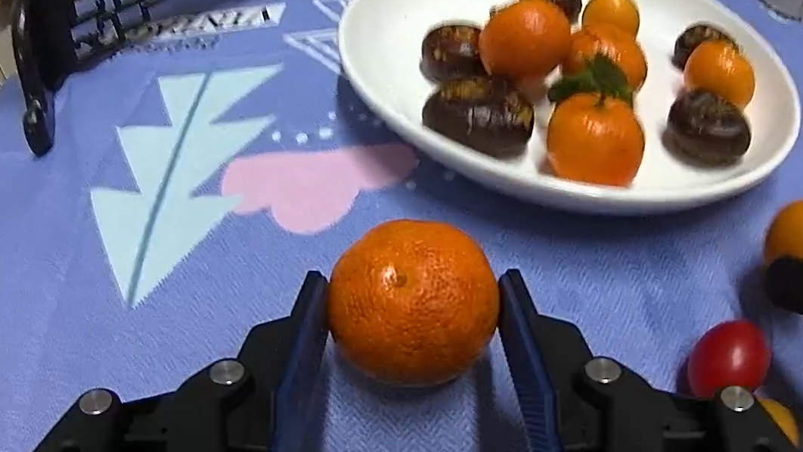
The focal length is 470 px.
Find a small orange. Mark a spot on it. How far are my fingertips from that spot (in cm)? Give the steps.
Where the fingertips would meet: pixel (417, 286), depth ≈ 13.1 cm
Small orange: pixel (413, 297), depth ≈ 10.4 cm
Forward = object depth − fingertip depth = 10.4 − 13.1 = -2.7 cm
Right of the fingertips ≈ -0.1 cm
Down from the fingertips ≈ -0.4 cm
Distance = √(forward² + right² + down²) = √((-2.7)² + (-0.1)² + (-0.4)²) = 2.7 cm
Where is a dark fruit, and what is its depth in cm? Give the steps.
Location: (480, 113)
Opposite edges: (436, 90), (531, 133)
Size in the image = √((531 − 436)² + (133 − 90)²) = 104 px
Actual size ≈ 4.3 cm
Distance = focal length × actual size ÷ size in the image = 470 × 4.3 ÷ 104 = 19.4 cm
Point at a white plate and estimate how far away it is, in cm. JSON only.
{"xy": [392, 14], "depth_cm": 27.0}
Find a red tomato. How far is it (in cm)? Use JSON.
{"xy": [732, 356], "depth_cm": 11.1}
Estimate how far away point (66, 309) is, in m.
0.15
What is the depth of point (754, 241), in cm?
16.5
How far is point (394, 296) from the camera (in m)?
0.10
